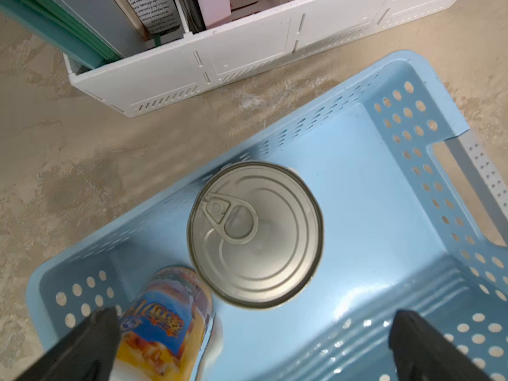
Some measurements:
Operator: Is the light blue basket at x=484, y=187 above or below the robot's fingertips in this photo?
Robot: Above
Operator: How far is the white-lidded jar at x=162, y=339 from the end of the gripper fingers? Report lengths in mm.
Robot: 88 millimeters
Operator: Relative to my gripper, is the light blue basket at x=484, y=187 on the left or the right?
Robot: Right
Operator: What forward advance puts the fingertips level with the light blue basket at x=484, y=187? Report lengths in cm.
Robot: 9.6 centimeters
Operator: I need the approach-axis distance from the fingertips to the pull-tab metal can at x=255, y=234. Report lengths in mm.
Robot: 57 millimeters
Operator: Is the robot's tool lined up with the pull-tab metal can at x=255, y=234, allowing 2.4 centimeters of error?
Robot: Yep
